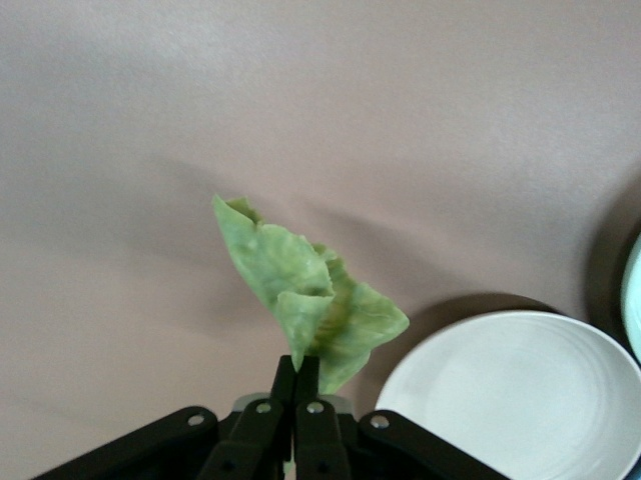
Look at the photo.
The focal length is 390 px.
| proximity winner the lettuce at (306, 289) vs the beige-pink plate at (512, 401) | the lettuce |
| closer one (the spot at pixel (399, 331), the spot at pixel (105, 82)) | the spot at pixel (399, 331) |
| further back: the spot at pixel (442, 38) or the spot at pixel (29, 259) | the spot at pixel (29, 259) |
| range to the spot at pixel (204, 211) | 28cm |
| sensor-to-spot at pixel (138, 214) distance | 28cm |
